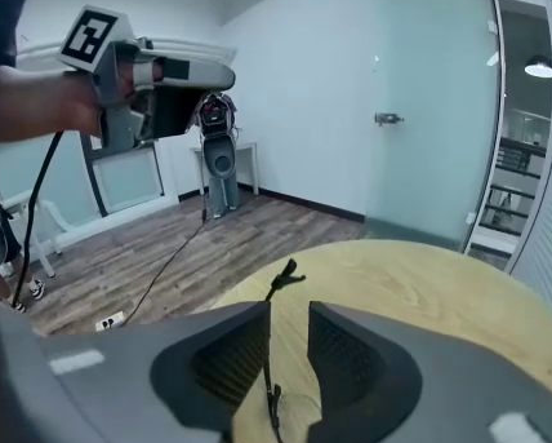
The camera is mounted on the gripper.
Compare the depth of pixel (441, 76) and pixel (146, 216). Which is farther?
Pixel (146, 216).
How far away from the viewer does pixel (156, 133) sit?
0.207 m.
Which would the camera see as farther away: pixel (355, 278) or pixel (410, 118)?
Pixel (410, 118).
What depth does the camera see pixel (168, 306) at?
1.118 m.
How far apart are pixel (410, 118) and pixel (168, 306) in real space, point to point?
2.131 m.
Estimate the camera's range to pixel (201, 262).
1.499 m.
